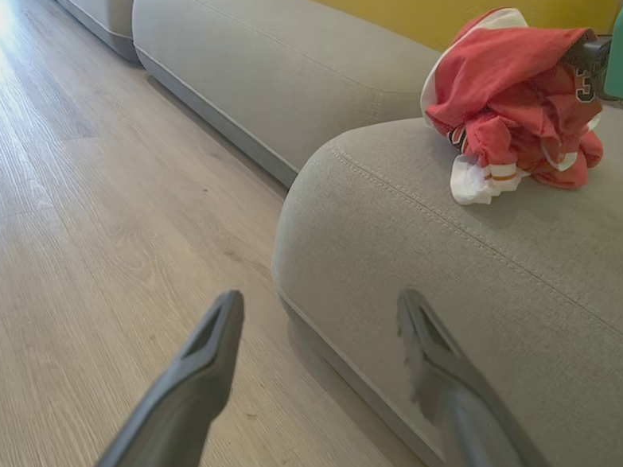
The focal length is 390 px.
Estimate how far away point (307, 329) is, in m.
0.544
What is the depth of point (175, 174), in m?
0.976
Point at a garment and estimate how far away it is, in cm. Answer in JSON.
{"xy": [512, 105], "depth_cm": 34.2}
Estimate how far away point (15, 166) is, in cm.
86.8
